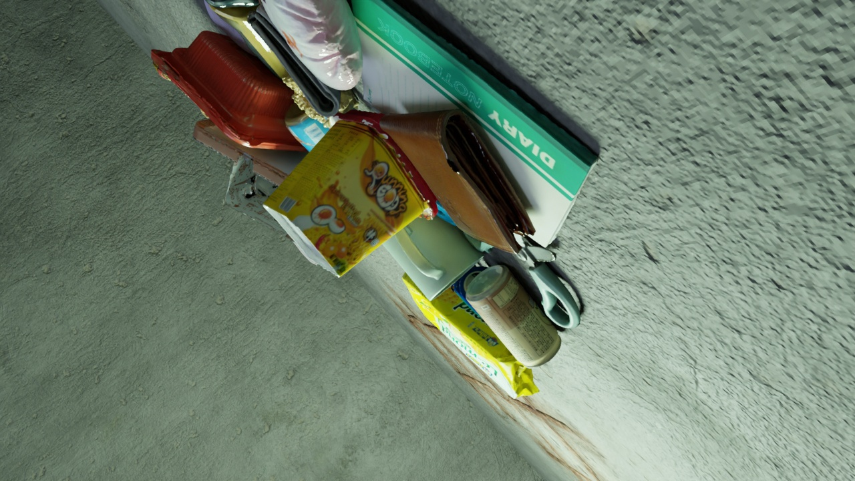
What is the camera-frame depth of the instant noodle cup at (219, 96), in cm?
77.5
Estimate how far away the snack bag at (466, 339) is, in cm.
93.0
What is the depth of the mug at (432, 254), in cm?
68.4
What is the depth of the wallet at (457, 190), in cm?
47.9
